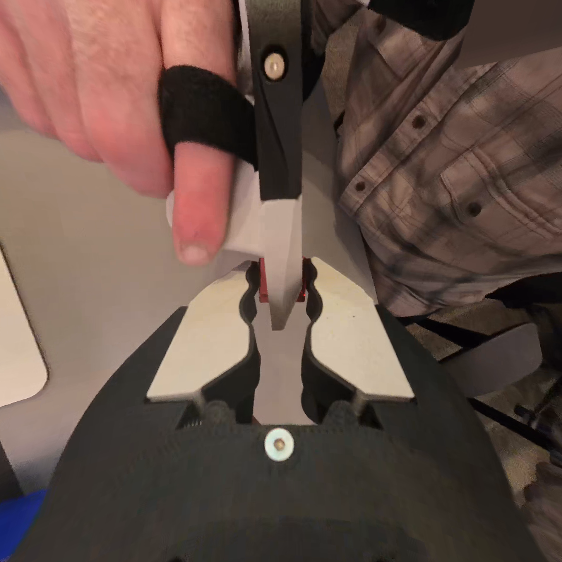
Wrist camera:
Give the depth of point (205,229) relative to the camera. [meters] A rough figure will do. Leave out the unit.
0.09
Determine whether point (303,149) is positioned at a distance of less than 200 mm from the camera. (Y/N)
N
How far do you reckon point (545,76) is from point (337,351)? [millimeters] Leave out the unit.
280
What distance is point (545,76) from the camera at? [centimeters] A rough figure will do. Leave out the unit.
18
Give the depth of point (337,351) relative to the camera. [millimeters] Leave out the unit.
74
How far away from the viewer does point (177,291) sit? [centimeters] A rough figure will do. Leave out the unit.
34
